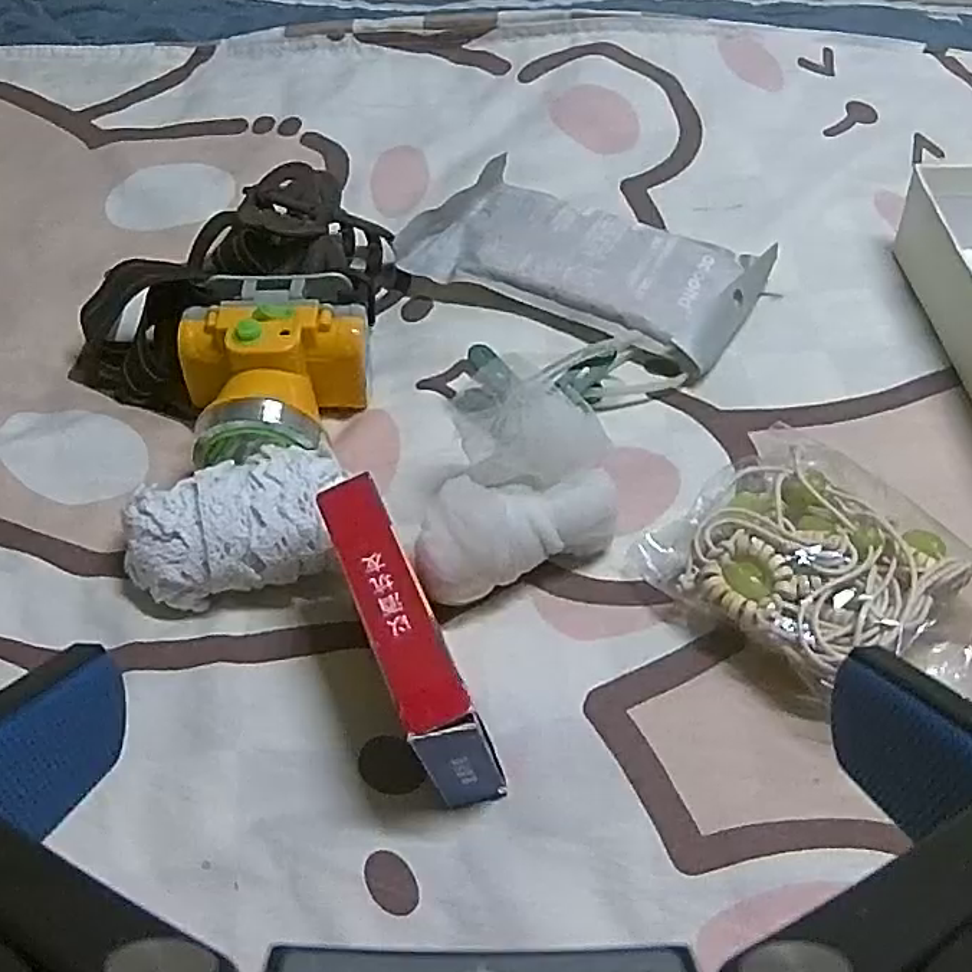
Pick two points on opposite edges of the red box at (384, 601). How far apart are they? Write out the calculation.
Real span ≈ 10.4 cm
Endpoints: (332, 488), (477, 804)
Span in pixels = √((477 - 332)² + (804 - 488)²) = 348 px
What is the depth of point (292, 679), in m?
0.336
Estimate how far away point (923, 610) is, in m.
0.326
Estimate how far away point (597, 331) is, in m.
0.445
